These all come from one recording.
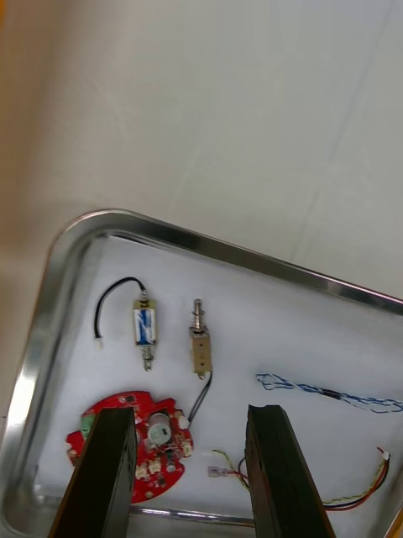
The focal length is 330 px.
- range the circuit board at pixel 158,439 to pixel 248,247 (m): 0.153
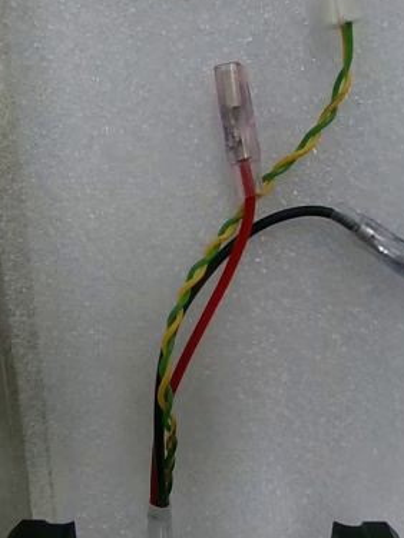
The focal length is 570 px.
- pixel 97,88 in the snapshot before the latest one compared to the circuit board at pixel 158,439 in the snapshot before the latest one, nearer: pixel 97,88 in the snapshot before the latest one
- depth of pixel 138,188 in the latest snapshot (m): 0.108
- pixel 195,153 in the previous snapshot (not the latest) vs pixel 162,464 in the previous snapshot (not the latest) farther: pixel 162,464 in the previous snapshot (not the latest)
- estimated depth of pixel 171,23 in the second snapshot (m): 0.103
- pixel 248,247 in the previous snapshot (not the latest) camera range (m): 0.241
